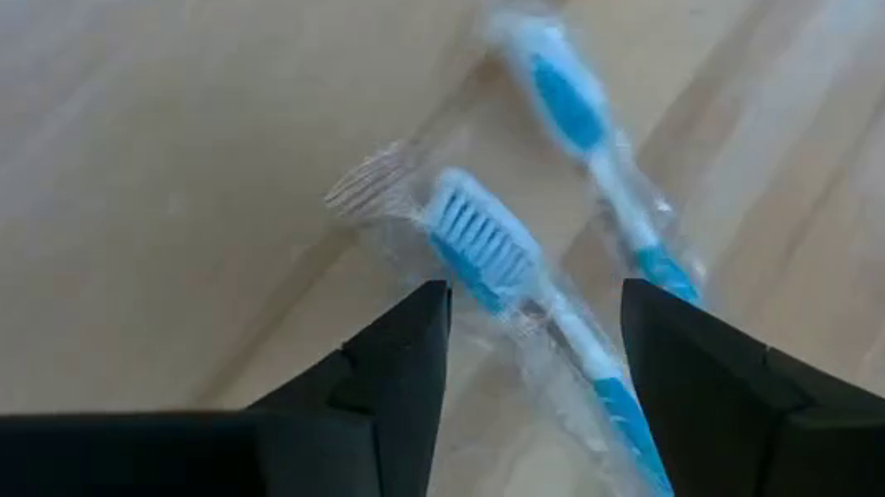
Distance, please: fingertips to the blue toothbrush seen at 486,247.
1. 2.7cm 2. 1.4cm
2

